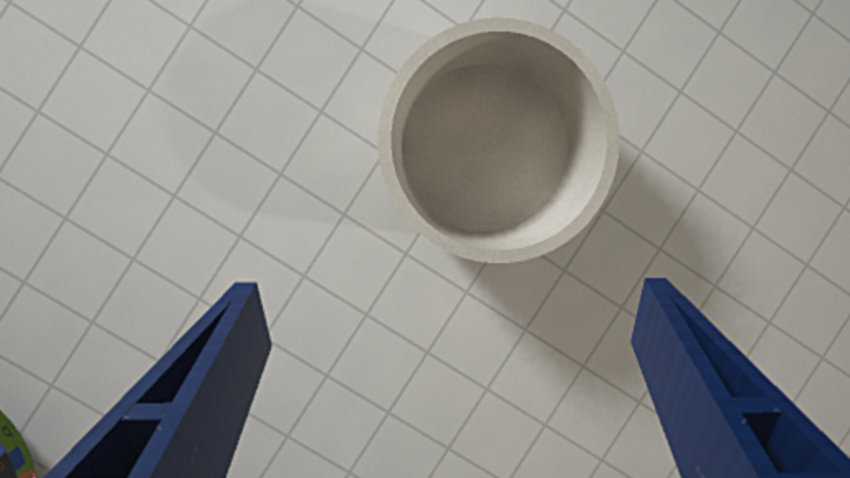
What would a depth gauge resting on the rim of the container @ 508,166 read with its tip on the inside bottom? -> ~1.2 in
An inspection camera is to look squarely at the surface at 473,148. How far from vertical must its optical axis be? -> ~0°
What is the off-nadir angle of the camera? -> ~6°
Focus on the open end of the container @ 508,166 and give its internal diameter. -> ~2.4 in
